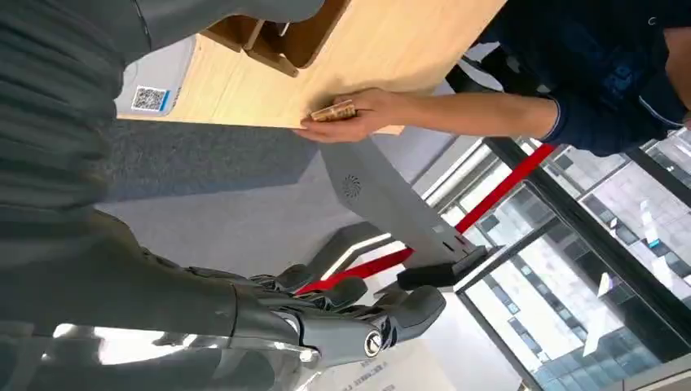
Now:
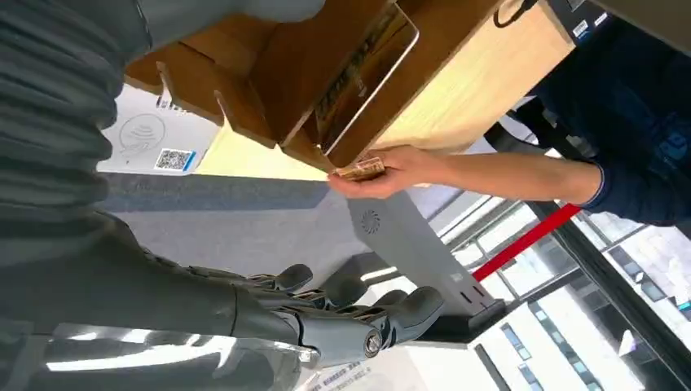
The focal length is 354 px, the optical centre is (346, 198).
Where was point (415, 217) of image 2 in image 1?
[396, 179]
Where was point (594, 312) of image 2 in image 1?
[574, 261]
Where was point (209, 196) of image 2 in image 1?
[190, 179]
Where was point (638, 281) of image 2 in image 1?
[612, 226]
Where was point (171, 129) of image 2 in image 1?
[143, 63]
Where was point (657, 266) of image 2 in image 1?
[630, 211]
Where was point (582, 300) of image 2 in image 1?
[562, 251]
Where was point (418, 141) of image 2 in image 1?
[384, 83]
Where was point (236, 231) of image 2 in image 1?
[221, 214]
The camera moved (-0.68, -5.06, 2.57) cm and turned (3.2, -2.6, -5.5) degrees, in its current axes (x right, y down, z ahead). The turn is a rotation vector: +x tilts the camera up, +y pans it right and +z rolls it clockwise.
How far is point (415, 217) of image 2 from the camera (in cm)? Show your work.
Match in image 1: (396, 179)
Lens distortion: small
With the camera's turn undone = (396, 179) rotated by (-3.2, 2.6, 5.5) degrees = (413, 204)
Shift in y = 204 - 217 = -13 px
Pixels from centre = 204 - 198 = 6 px
Depth = (focal length * move down - pixels from centre * move ahead) / shift = (354 * (-5.06) - 6 * 2.57) / (-13) = (-1791.24 - 15.42) / (-13) = -1806.66 / (-13) = 139.0 cm
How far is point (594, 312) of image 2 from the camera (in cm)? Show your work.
Match in image 1: (574, 261)
Lens distortion: small
With the camera's turn undone = (574, 261) rotated by (-3.2, 2.6, 5.5) degrees = (592, 307)
Shift in y = 307 - 312 = -5 px, too small to triangulate
Depth: about 309.5 cm
